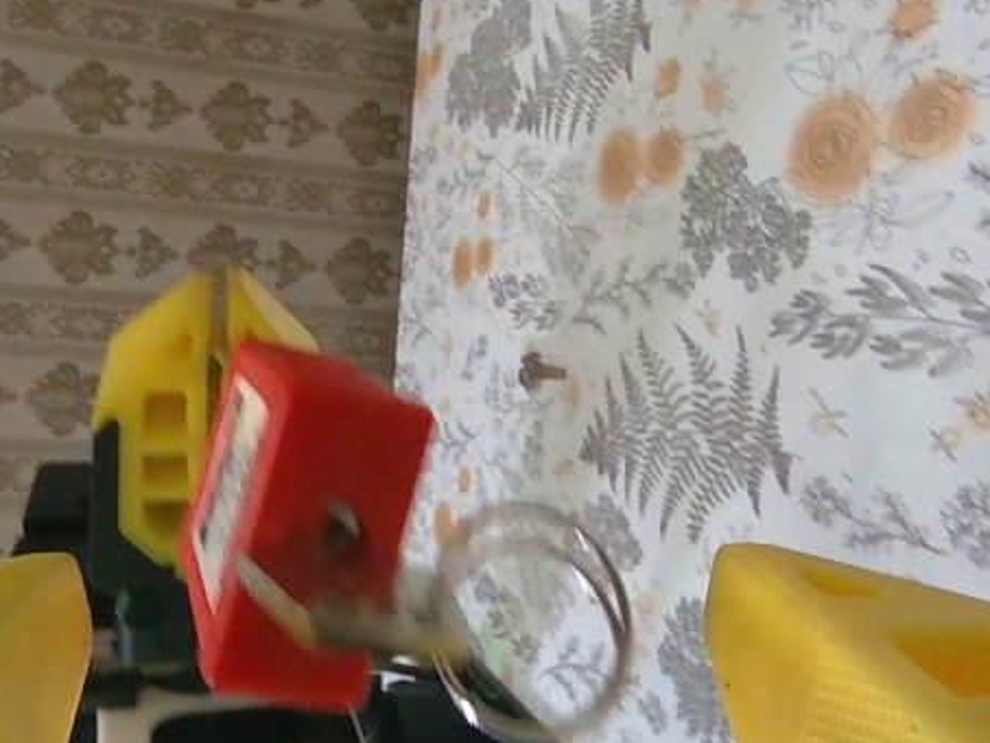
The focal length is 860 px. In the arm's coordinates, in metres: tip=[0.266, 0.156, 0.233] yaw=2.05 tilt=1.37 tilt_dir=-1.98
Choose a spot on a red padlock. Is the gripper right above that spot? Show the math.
Red padlock: at (320, 449)
Where the gripper would land: right of the image
Gap right in the image ~ -0.009 m
Gap up in the image ~ 0.017 m
Image right, in the arm's axes = (cos(yaw), sin(yaw)) = (cos(2.05), sin(2.05)) = (-0.461, 0.887)
Image up, in the arm's axes = (-sin(yaw), cos(yaw)) = (-0.887, -0.461)
Move = gap right * image right + gap up * image up = -0.009 * (-0.461, 0.887) + 0.017 * (-0.887, -0.461) = (-0.011, -0.016) m
Goal = tip + move = (0.266, 0.156) + (-0.011, -0.016) = (0.255, 0.140) m
Distance to move = sqrt((-0.011)**2 + (-0.016)**2) = 0.019 m
Lined up (within 0.02 m)? 0.019 < 0.02, so yes
